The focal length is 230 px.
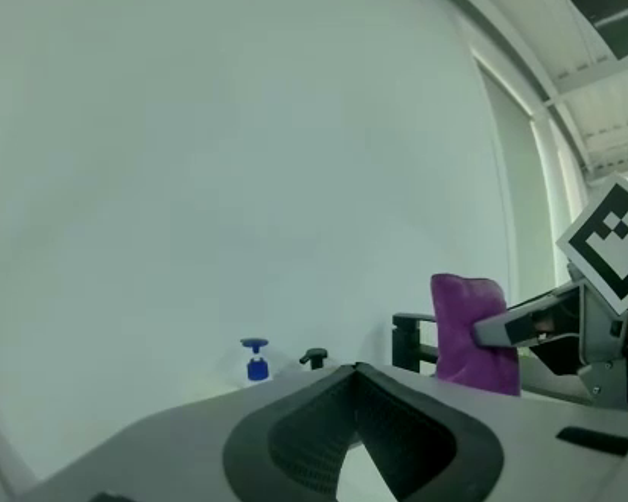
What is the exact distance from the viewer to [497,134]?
29.28 inches

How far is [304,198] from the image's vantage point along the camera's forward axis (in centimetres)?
41.4

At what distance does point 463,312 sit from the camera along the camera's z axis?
0.165 m

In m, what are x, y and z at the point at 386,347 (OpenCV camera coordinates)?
(0.154, 0.211, 0.457)

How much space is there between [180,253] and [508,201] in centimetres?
105.9

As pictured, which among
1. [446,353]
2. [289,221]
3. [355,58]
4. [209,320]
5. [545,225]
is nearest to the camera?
[446,353]

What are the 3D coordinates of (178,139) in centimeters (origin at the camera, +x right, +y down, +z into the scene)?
(-23.1, -18.5, 34.2)

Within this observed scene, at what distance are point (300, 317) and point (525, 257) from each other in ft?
4.051

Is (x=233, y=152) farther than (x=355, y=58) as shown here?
No

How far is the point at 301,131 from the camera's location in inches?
16.60

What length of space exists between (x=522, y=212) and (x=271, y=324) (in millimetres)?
1332

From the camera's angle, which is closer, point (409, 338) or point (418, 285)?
point (409, 338)

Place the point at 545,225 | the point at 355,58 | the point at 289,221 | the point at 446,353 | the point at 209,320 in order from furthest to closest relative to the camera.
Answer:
the point at 545,225 > the point at 355,58 > the point at 289,221 > the point at 209,320 > the point at 446,353

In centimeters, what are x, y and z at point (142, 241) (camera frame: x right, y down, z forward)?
(-26.2, -1.4, 31.5)

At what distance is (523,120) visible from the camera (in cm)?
111.4

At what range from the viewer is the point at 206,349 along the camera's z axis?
333 millimetres

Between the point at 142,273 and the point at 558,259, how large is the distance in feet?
7.756

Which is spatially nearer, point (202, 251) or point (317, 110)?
point (202, 251)

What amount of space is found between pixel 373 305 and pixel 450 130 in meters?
0.606

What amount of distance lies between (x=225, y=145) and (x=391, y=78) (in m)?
0.490

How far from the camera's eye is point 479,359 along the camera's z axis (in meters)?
0.149

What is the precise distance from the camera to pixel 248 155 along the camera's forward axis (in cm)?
38.3

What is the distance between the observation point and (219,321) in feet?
1.137
